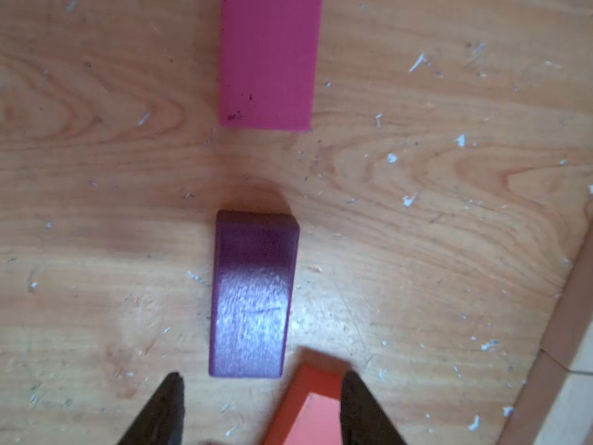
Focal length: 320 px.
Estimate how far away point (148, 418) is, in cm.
7.6
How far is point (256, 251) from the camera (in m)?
0.109
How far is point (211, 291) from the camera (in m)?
0.129
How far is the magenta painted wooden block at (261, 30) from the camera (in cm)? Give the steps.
Actual span ≈ 2.8 cm
Edges: (222, 29), (319, 32)
Span in the image = √((319 - 222)² + (32 - 29)²) = 97 px
Distance from the camera = focal length · actual span / span in the image = 320 · 2.8 / 97 = 9.2 cm
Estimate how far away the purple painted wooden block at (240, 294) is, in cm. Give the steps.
Actual span ≈ 2.8 cm
Edges: (213, 293), (290, 297)
Span in the image = √((290 - 213)² + (297 - 293)²) = 77 px
Distance from the camera = focal length · actual span / span in the image = 320 · 2.8 / 77 = 11.6 cm
